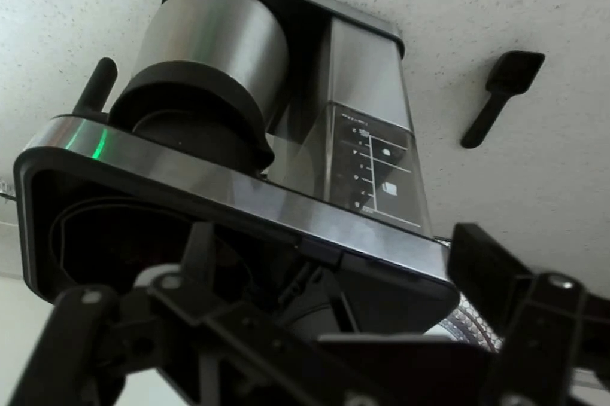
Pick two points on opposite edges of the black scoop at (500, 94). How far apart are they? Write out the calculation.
Actual span ≈ 13.3 cm
Edge pixels: (471, 148), (525, 51)
Span in pixels = √((525 − 471)² + (148 − 51)²) = 111 px
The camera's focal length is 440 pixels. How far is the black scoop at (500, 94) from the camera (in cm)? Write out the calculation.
Depth = focal length × actual span / span in pixels = 440 × 13.3 / 111 = 52.7 cm
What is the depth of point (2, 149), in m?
0.715
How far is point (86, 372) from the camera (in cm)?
8.4
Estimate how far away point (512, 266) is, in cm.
12.6
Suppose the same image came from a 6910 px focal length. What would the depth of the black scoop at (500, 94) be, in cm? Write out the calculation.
Depth = focal length × actual span / span in pixels = 6910 × 13.3 / 111 = 828.0 cm
